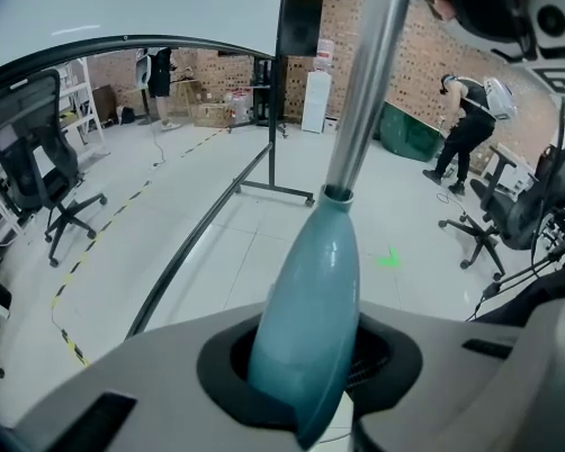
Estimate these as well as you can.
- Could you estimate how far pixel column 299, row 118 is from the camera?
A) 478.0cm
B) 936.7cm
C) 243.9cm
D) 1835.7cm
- C
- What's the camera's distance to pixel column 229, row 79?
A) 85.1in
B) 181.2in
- A
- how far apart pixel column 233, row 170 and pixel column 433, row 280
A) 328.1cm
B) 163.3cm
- B
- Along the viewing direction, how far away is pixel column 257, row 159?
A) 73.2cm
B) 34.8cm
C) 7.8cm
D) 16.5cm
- A
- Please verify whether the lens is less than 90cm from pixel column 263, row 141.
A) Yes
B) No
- B
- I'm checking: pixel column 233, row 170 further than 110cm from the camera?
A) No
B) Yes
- B
